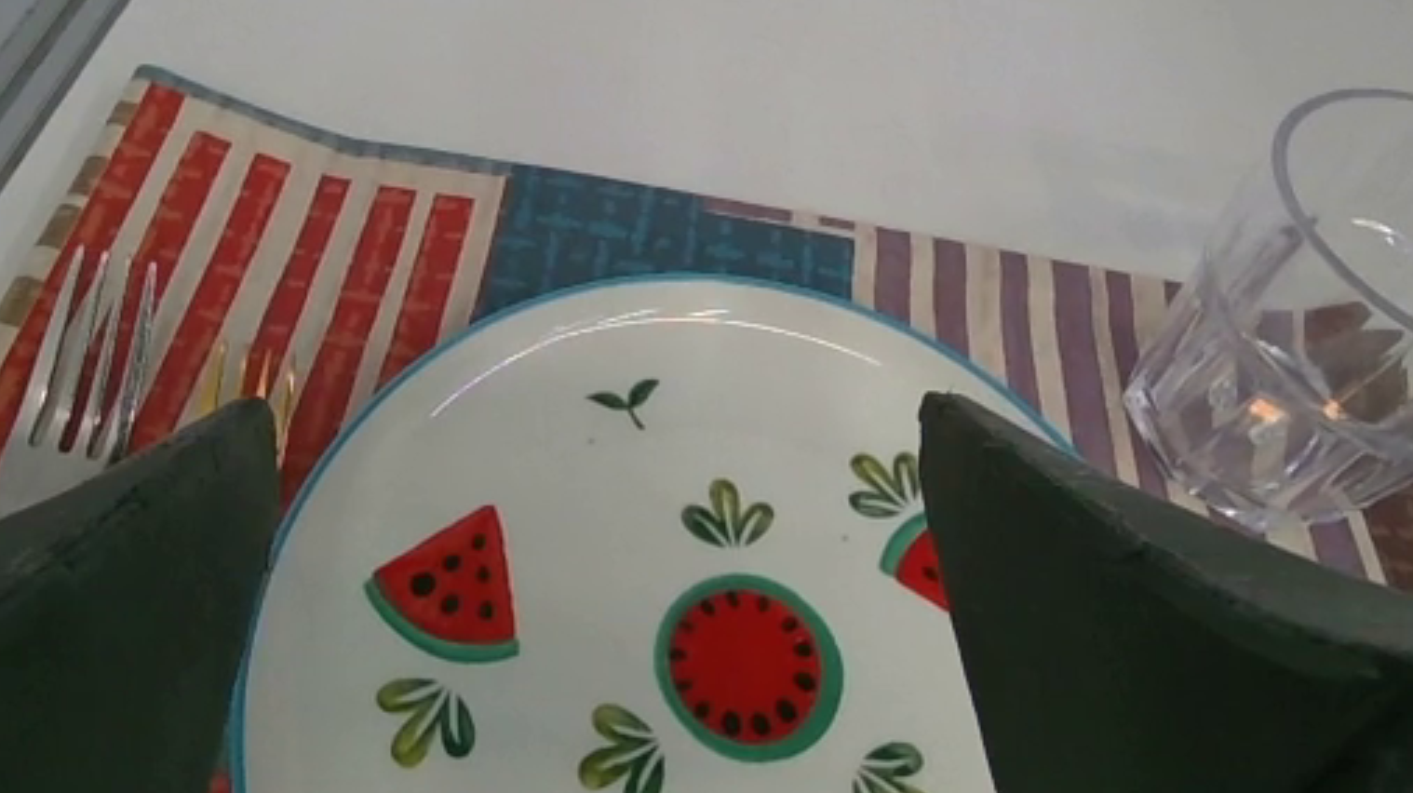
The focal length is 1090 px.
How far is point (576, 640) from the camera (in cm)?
24.1
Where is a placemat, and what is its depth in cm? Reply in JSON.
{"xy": [333, 252], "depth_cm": 30.9}
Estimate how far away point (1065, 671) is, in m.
0.10
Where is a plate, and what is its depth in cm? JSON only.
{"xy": [598, 685], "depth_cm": 23.6}
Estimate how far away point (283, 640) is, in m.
0.23
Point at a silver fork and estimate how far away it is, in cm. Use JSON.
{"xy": [40, 467], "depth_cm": 25.4}
